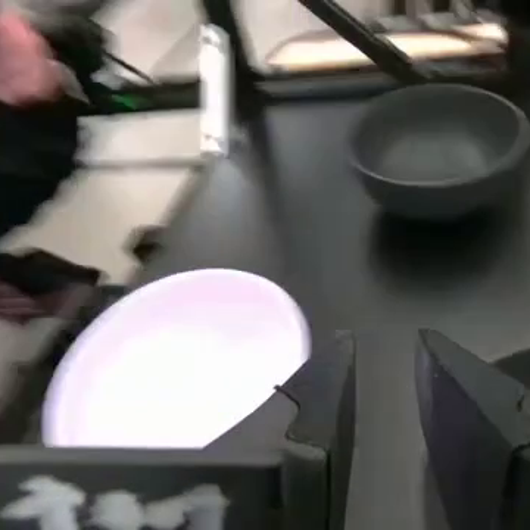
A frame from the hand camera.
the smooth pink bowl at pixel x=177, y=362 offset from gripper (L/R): left 4.9 inches
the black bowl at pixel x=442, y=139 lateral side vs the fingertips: right
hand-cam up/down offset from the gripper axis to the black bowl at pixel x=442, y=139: up 0.4 inches
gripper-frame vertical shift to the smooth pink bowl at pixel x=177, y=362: down 5.0 inches
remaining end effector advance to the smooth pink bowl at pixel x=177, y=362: 7.6 inches
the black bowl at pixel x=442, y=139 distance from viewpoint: 18.5 inches
